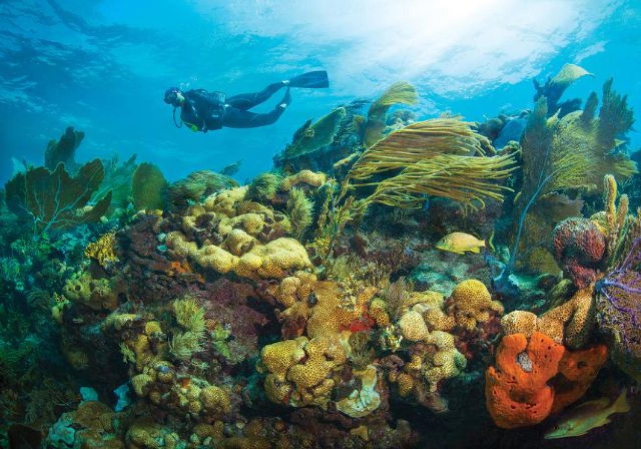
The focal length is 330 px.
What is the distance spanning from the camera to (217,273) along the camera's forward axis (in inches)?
177

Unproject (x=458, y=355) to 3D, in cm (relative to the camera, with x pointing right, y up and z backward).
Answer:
(136, -130, -330)

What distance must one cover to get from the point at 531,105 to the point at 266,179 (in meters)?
42.8

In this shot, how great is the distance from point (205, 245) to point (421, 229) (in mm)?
3208

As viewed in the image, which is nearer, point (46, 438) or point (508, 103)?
point (46, 438)

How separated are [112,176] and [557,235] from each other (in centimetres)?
1067

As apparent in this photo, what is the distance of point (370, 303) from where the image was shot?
3.81m

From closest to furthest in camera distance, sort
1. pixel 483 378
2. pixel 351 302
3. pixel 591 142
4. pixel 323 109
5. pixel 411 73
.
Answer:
pixel 483 378 → pixel 351 302 → pixel 591 142 → pixel 411 73 → pixel 323 109

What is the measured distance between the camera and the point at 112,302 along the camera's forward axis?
4.79m

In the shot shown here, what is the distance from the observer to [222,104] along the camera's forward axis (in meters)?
8.47

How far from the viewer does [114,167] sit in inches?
394

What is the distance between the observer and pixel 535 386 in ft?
7.77

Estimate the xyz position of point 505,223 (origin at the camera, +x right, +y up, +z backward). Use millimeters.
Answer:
(3129, 25, -5652)

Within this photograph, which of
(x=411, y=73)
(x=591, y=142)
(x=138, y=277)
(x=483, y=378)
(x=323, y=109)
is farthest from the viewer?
(x=323, y=109)

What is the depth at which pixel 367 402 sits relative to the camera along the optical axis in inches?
129

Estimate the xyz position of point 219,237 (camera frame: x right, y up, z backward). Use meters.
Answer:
(-1.37, -0.17, -4.55)

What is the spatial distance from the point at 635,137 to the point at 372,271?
252 feet

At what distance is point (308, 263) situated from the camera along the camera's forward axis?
422cm

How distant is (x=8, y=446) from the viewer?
3.38 meters

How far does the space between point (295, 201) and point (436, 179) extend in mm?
2157

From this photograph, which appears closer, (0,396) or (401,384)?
(401,384)

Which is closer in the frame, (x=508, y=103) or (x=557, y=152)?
(x=557, y=152)

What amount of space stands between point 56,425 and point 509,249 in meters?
6.35
